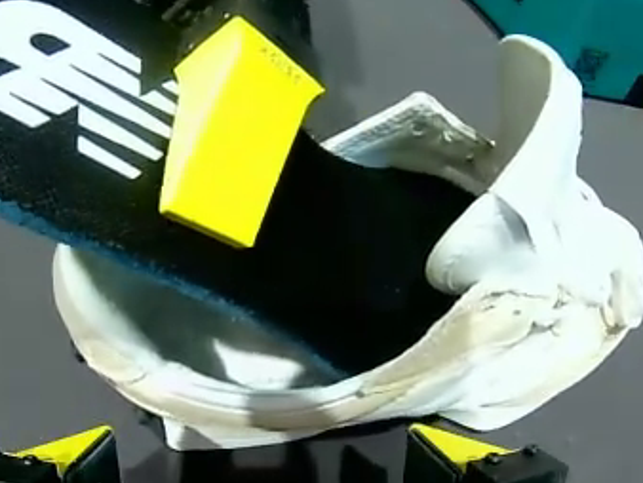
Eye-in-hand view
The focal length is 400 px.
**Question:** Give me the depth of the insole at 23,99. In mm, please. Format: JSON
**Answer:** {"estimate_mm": 47}

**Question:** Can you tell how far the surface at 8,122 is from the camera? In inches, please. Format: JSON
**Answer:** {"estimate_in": 2}

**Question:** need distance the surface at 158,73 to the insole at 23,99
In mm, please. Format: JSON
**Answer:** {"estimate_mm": 30}

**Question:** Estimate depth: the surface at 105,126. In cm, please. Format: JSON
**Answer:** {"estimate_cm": 6}

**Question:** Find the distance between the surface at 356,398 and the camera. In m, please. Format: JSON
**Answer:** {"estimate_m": 0.10}

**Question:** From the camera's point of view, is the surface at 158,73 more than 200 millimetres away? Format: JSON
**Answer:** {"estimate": false}

